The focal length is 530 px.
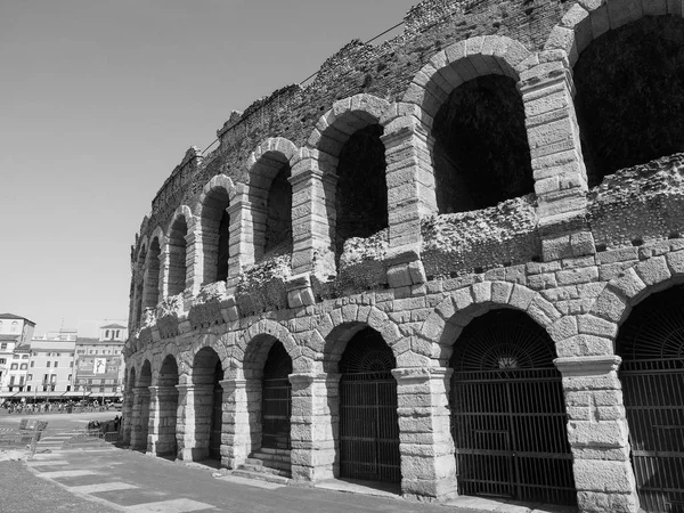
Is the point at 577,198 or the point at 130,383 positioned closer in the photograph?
the point at 577,198

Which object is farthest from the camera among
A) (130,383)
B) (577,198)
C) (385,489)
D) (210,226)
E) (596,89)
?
(130,383)

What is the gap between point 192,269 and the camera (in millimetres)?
14219

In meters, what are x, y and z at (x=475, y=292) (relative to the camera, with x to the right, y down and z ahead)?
(2.01, 0.54, 7.96)

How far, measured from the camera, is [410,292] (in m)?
8.76

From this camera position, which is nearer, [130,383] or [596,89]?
[596,89]

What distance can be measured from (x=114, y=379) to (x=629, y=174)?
76644 mm

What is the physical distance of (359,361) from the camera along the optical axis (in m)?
10.2

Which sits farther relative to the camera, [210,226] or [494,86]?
[210,226]

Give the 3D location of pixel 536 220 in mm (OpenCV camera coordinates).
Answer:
(2785, -515, 7609)

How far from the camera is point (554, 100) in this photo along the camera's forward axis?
7938mm

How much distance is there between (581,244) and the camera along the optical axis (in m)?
7.14

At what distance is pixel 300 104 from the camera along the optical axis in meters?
11.9

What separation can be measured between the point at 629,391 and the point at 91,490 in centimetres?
866

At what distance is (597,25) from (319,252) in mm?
6035

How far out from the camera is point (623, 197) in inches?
273

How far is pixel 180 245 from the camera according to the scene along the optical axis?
16.6 metres

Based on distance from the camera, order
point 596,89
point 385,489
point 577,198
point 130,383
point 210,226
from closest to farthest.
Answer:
point 577,198
point 385,489
point 596,89
point 210,226
point 130,383

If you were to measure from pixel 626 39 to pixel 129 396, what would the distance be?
18472mm

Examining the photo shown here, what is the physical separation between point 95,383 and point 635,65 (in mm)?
78156

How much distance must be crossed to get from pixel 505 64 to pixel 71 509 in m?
9.33

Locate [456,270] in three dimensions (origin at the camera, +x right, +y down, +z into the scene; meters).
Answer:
(1.79, 0.22, 8.31)

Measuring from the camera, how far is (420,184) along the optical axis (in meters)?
9.12
